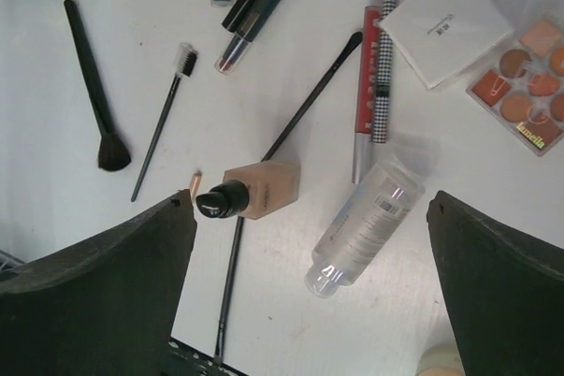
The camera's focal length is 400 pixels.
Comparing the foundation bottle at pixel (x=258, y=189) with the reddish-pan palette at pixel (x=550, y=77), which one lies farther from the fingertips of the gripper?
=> The reddish-pan palette.
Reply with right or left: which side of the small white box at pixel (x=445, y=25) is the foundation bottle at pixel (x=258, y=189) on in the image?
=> Left.
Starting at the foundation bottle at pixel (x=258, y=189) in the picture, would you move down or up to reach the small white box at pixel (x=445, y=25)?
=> Up.
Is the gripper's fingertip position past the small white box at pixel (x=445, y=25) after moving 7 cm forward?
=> No.
